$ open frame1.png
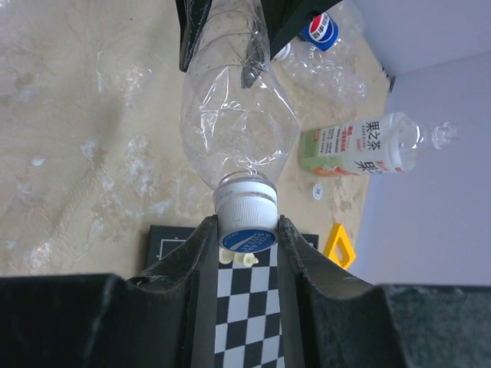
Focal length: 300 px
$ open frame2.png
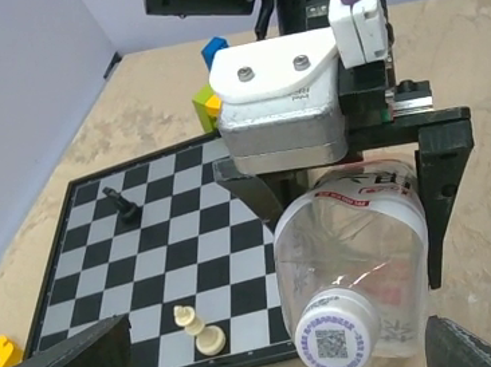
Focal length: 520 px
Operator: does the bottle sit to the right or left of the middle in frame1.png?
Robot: Right
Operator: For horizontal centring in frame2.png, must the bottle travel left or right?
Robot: Left
